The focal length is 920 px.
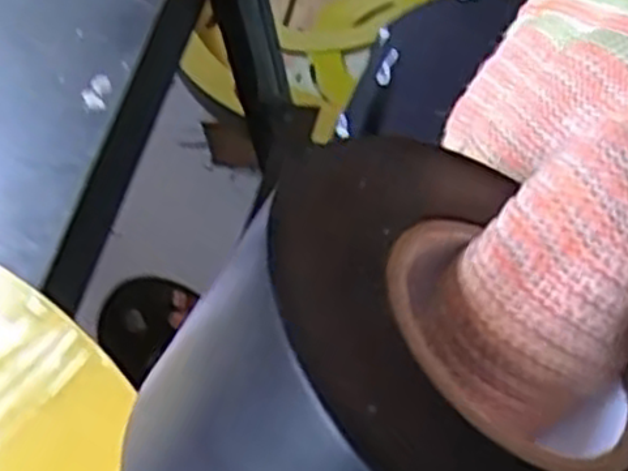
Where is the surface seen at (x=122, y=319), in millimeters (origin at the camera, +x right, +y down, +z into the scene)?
(-152, 66, 750)

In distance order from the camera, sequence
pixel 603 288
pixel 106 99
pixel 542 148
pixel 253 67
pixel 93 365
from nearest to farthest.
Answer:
pixel 603 288, pixel 542 148, pixel 93 365, pixel 106 99, pixel 253 67

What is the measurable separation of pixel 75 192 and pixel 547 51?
29.9 cm

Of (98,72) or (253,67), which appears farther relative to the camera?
(253,67)

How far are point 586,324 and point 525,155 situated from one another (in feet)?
0.124

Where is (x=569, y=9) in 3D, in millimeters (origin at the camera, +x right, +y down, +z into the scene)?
(43, -38, 151)

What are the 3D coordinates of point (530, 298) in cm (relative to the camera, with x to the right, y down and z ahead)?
(2.6, 0.7, 10.7)

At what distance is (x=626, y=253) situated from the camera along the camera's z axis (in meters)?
0.102

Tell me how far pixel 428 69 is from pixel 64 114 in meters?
0.177

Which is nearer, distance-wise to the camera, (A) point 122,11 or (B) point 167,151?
(A) point 122,11

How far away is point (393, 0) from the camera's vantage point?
57.34 inches

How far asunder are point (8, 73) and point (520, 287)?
1.358ft

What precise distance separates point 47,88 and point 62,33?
44 millimetres

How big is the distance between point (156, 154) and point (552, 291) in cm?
140.6

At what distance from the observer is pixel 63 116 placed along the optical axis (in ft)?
1.454

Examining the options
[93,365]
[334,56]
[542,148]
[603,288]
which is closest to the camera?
[603,288]

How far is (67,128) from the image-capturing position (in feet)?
1.433

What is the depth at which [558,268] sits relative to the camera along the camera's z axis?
0.345 feet

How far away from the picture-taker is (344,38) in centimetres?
142.5

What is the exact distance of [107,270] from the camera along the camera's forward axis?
57.51 inches

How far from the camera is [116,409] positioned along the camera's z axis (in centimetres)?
31.5

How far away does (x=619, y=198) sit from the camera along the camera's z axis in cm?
10.1

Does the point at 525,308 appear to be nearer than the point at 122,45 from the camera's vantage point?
Yes
